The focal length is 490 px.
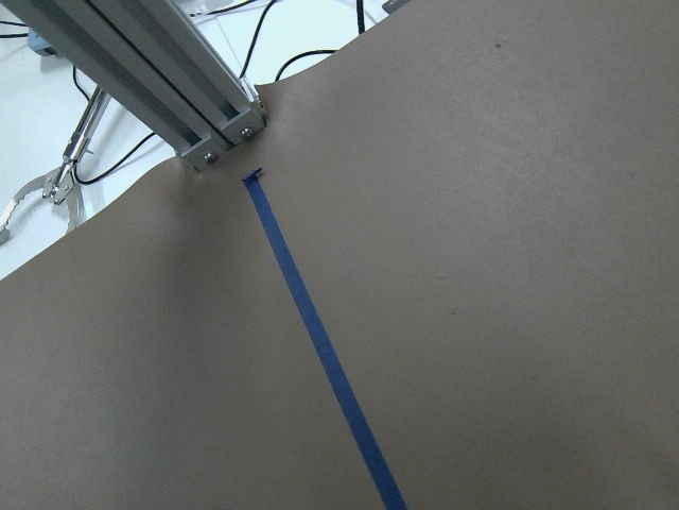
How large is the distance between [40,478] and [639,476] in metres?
0.350

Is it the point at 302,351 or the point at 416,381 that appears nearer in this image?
the point at 416,381

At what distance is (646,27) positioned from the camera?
28.4 cm

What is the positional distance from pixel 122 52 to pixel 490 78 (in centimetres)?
21.7

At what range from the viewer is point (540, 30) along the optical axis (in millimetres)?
308

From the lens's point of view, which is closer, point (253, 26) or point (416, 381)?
point (416, 381)

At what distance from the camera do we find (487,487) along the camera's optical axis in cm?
23.1

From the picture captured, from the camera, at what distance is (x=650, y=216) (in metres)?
0.247

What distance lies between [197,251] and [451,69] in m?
0.210

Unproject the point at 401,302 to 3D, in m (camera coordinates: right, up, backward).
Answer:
(0.034, -0.028, -0.277)

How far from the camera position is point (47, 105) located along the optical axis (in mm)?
659

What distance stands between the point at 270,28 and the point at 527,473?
0.510 m

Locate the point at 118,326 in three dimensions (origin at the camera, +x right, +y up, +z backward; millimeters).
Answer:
(-156, -51, -344)

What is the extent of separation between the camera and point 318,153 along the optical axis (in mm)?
335

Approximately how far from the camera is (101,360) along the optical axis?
339mm

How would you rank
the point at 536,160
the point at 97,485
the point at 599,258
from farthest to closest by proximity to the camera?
the point at 97,485, the point at 536,160, the point at 599,258

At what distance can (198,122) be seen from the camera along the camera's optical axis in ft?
1.069

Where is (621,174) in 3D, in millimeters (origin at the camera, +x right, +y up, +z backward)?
(149, 42, -260)

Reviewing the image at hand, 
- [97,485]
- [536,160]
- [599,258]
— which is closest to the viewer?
[599,258]

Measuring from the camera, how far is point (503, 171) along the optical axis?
284 millimetres

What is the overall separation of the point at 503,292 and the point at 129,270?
26.0cm

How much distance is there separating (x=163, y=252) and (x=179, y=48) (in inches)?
5.58

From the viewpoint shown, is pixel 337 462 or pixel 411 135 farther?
pixel 411 135
